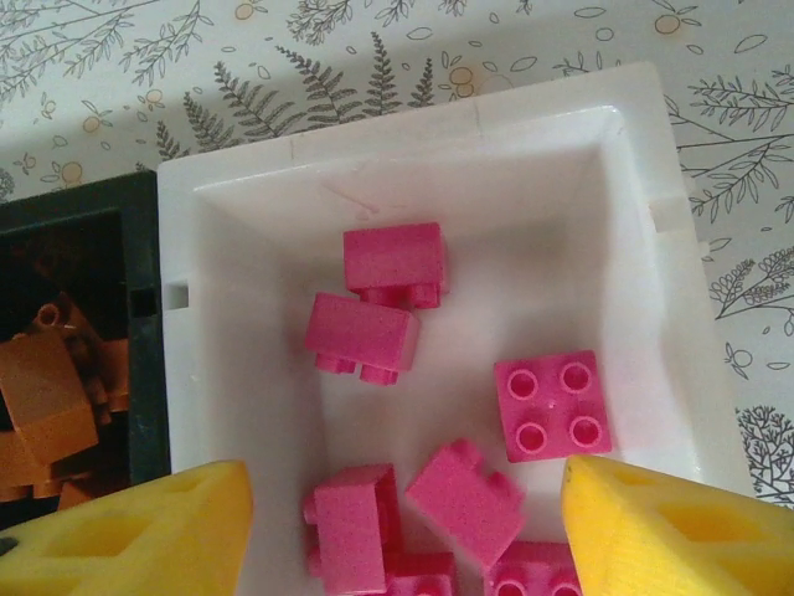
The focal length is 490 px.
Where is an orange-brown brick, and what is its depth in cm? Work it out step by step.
Location: (42, 390)
Opposite edges: (20, 337), (68, 454)
Span in pixels = sqrt((68 - 20)^2 + (454 - 337)^2) = 126 px
Physical span ≈ 4.1 cm
Depth = focal length * physical span / span in pixels = 490 * 4.1 / 126 = 15.9 cm
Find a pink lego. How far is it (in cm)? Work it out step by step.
Location: (552, 410)
Opposite edges: (502, 414), (603, 400)
Span in pixels = sqrt((603 - 502)^2 + (414 - 400)^2) = 102 px
Physical span ≈ 3.1 cm
Depth = focal length * physical span / span in pixels = 490 * 3.1 / 102 = 14.9 cm
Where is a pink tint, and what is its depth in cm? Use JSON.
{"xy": [351, 332], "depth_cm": 15.2}
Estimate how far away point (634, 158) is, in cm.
10.2
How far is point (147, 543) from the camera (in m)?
0.062
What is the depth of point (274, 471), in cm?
13.7
